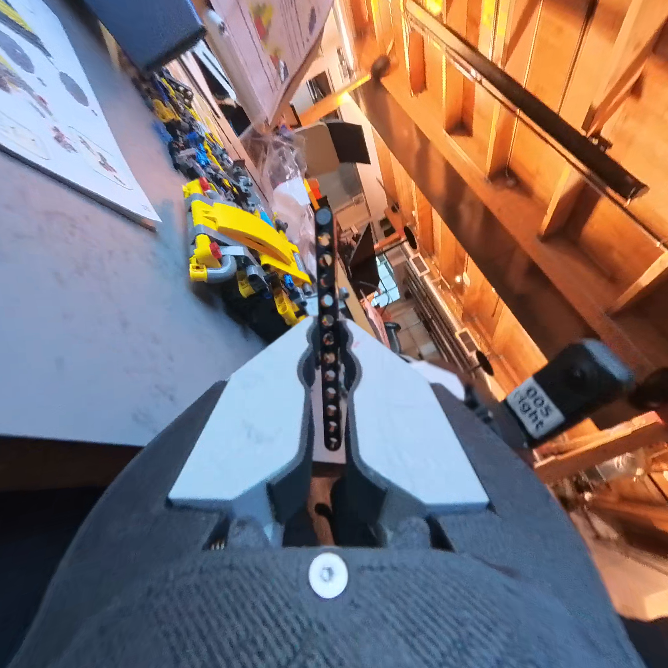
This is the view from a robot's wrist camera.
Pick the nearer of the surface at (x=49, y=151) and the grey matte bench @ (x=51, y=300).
the grey matte bench @ (x=51, y=300)
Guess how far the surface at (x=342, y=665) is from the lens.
around 4 centimeters
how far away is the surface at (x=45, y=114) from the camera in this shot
around 12 centimeters
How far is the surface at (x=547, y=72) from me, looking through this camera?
around 348 centimeters
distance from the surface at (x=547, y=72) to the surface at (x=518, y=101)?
around 49 centimeters
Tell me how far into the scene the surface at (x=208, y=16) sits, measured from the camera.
around 42 centimeters
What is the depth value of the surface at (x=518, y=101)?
around 339 centimeters
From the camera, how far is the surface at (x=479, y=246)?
around 458 centimeters
